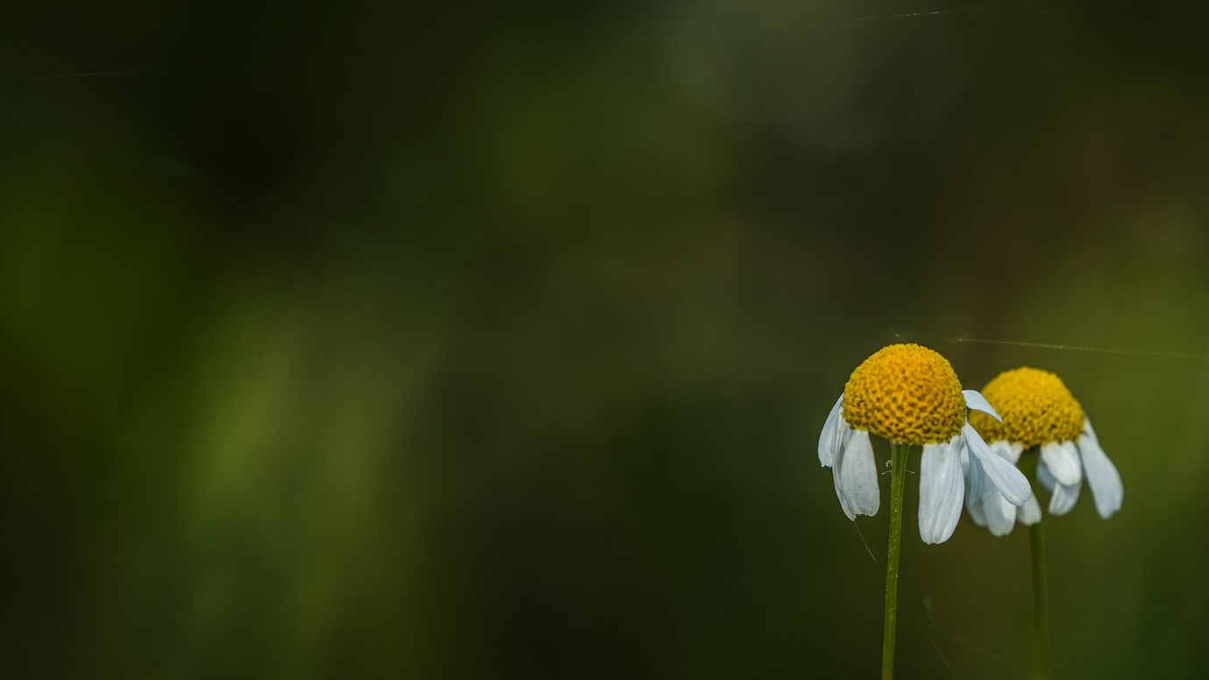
Guess how far the thin green stalk at (889, 622) is from the lens. [centimeters]
=> 6.0
Guess how far the second chamomile flower at (1053, 444) is from the lens. [centimeters]
=> 7.9
Guess how far the chamomile flower at (913, 418) is from the lens. [centimeters]
=> 6.5
Guess how far the drooping white petal at (940, 491) is from the lens. [centimeters]
=> 6.5
